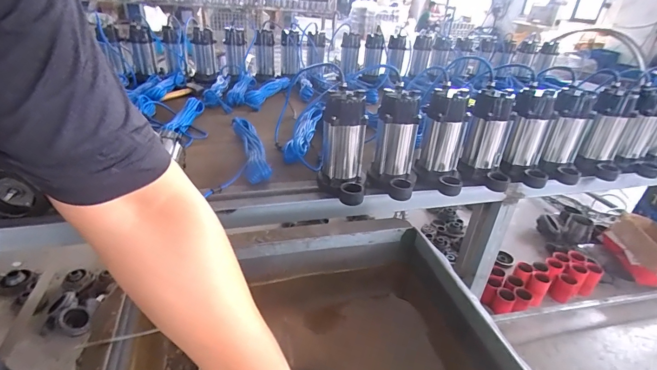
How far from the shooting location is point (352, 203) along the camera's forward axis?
79.0 cm

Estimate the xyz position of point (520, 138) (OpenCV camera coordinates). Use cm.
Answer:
(50.8, -12.4, 92.8)

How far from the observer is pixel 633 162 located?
1037 millimetres

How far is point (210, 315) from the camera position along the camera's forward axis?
31.5cm

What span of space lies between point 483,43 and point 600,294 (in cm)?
134.9

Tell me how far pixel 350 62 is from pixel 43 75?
174.8cm

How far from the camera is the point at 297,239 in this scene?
2.321 ft

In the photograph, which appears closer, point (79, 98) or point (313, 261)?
point (79, 98)

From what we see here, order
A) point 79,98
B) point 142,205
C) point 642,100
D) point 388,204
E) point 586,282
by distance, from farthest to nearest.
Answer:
point 586,282
point 642,100
point 388,204
point 142,205
point 79,98

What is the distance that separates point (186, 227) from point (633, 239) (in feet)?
7.07

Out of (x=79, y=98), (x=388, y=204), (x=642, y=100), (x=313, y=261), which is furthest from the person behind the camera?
(x=642, y=100)

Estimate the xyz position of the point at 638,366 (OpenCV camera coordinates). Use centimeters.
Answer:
(119.2, 69.8, 134.6)

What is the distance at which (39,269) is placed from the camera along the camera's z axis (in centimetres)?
153.6

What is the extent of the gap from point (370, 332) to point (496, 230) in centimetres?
56.4

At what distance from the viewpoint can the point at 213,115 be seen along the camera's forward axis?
1264 mm

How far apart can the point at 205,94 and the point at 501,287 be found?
58.87 inches

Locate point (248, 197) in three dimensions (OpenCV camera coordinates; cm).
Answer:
(-18.7, 3.0, 82.3)

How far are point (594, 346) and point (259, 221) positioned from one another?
146.3 centimetres

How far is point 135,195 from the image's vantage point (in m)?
0.29

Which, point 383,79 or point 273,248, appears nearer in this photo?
point 273,248

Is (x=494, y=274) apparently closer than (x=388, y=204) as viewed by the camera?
No

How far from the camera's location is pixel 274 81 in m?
1.58

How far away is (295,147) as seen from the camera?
1.00m
